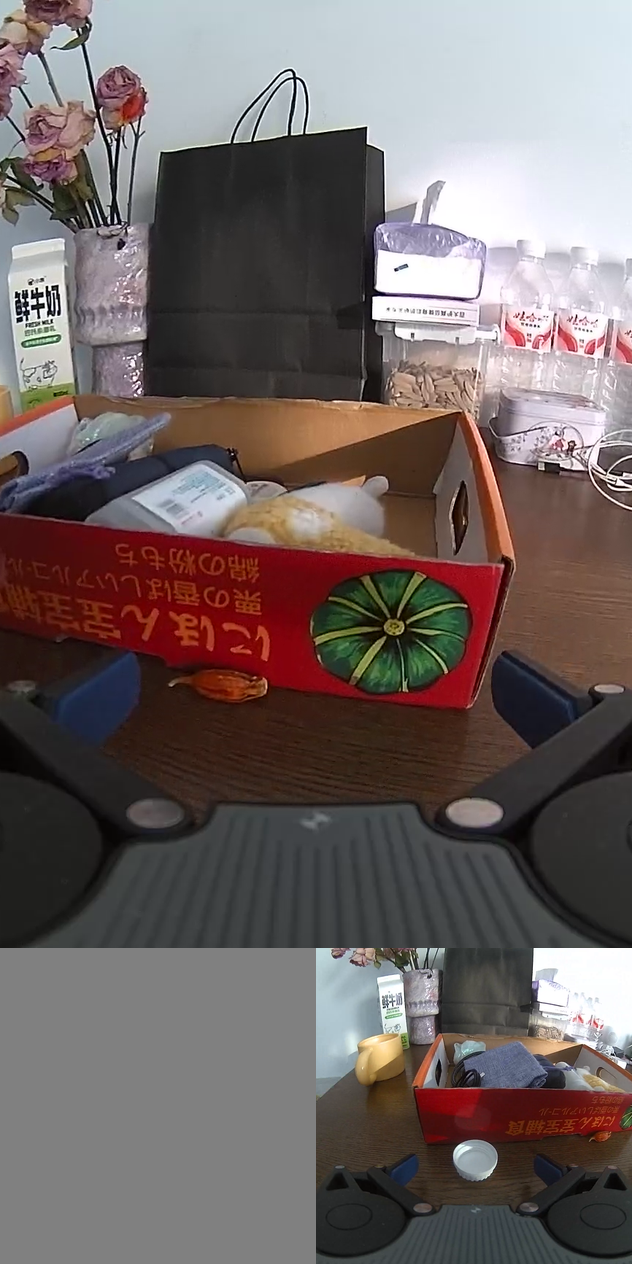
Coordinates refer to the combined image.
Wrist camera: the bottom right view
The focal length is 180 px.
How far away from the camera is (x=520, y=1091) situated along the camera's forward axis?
155mm

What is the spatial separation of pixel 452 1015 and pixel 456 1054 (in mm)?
244

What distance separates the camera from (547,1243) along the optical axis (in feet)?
0.13

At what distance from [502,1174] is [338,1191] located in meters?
0.14

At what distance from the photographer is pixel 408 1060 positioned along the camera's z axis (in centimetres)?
42.1

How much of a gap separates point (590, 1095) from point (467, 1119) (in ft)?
0.42

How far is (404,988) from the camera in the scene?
0.42m

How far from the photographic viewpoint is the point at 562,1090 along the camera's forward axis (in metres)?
0.16

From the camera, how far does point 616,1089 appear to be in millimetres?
210

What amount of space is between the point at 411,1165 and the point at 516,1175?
9.9 cm

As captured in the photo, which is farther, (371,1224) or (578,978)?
(578,978)

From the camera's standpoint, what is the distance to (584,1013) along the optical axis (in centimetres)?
49.3

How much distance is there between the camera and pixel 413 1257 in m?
0.03

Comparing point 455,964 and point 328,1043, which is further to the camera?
point 328,1043

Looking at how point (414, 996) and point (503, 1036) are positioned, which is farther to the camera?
point (414, 996)

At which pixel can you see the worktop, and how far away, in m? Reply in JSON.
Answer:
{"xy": [368, 1128], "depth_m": 0.213}

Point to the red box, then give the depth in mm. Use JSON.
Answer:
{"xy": [526, 1116], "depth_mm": 173}

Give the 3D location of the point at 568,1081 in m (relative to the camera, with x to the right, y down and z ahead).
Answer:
(0.108, -0.028, 0.185)

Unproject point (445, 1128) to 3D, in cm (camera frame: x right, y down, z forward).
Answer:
(-2.8, 2.2, 17.7)
